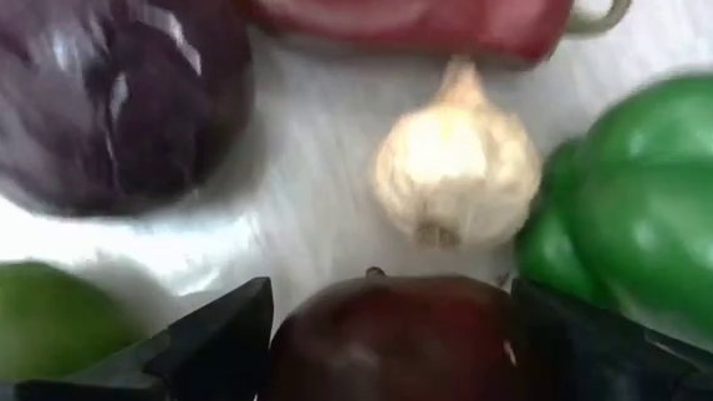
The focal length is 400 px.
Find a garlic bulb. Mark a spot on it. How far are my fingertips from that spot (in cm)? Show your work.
Where the fingertips would meet: at (392, 298), depth ≈ 11.0 cm
Garlic bulb: at (458, 168), depth ≈ 9.3 cm
Ahead = object depth - fingertip depth = 9.3 - 11.0 = -1.7 cm
Right of the fingertips ≈ 1.4 cm
Down from the fingertips ≈ -3.3 cm
Straight-line distance = √(ahead² + right² + down²) = √((-1.7)² + 1.4² + (-3.3)²) = 4.0 cm
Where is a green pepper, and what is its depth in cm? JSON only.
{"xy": [650, 237], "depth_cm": 8.5}
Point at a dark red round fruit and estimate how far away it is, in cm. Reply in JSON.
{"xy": [407, 361], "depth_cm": 7.4}
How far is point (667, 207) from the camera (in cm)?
8.4
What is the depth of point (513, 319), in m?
0.091
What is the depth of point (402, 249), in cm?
13.2
